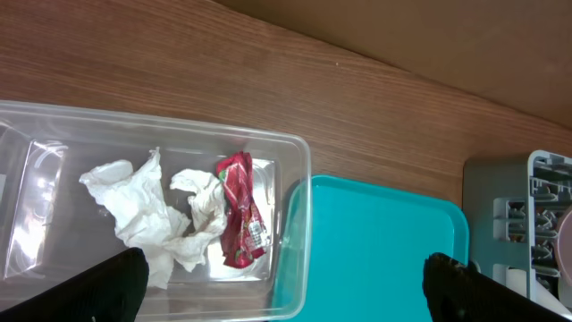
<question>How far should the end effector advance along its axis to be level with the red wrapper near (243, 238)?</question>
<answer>7.8in</answer>
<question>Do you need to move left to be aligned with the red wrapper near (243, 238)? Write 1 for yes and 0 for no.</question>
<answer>1</answer>
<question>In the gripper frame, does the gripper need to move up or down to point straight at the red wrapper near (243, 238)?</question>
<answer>down</answer>
